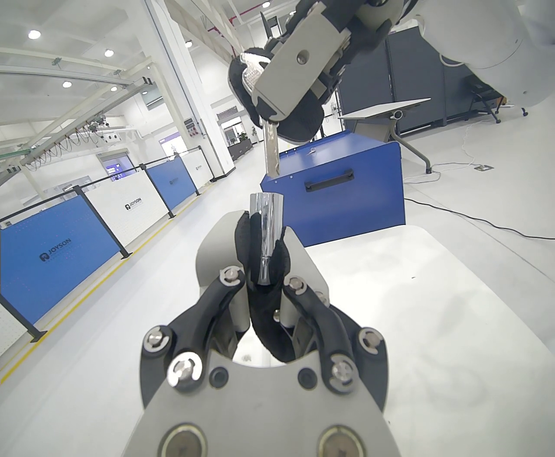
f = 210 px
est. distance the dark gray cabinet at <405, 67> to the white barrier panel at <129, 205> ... 488.8 cm
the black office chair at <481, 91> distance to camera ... 279.8 cm
